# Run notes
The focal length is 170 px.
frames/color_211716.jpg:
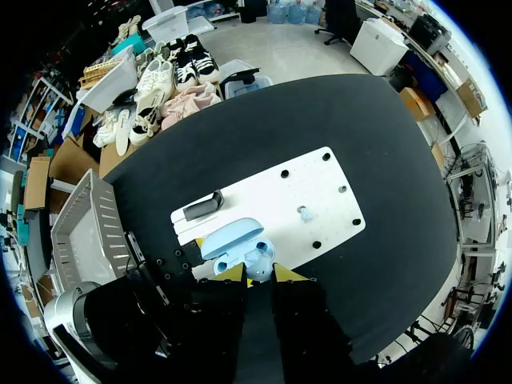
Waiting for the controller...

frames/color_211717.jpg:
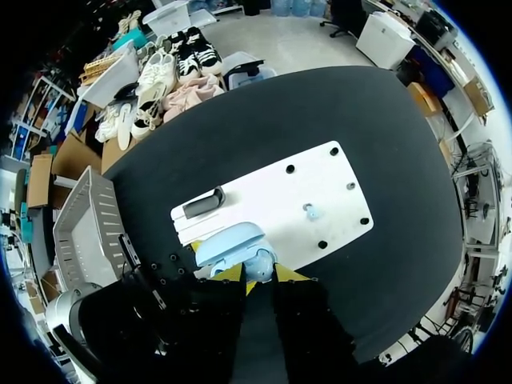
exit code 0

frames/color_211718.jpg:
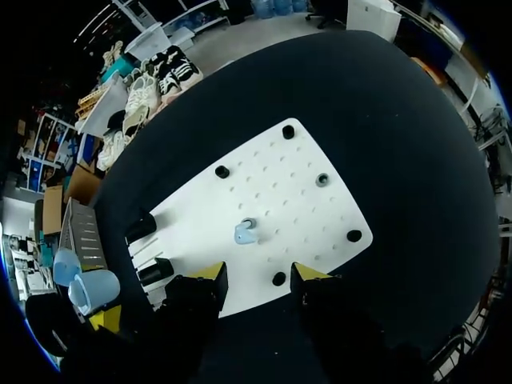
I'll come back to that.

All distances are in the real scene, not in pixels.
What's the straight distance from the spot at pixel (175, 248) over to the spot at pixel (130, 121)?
Roughly 63.2 centimetres

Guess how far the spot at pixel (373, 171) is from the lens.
Roughly 15.0 centimetres

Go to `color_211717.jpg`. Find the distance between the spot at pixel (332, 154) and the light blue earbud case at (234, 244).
Roughly 21.9 centimetres

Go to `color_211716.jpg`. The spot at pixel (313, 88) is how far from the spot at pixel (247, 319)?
Roughly 47.4 centimetres

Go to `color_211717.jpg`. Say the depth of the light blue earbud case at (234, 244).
Roughly 9.6 centimetres

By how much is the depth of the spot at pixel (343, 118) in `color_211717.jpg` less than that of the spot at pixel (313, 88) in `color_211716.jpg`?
4.1 centimetres

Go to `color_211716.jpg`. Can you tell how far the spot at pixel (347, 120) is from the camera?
Roughly 28.8 centimetres

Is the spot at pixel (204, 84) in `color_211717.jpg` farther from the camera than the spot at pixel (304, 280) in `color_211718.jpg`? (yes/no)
Yes

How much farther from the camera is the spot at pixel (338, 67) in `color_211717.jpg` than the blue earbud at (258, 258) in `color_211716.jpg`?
17.0 centimetres

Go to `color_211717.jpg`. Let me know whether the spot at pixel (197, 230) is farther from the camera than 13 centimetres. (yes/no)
Yes

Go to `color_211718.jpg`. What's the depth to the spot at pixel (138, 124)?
Roughly 47.0 centimetres

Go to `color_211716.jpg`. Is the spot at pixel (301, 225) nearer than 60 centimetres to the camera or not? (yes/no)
Yes

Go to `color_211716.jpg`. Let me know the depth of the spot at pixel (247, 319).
Roughly 23.6 centimetres

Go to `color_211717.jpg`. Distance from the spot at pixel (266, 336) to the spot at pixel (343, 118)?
Roughly 42.1 centimetres

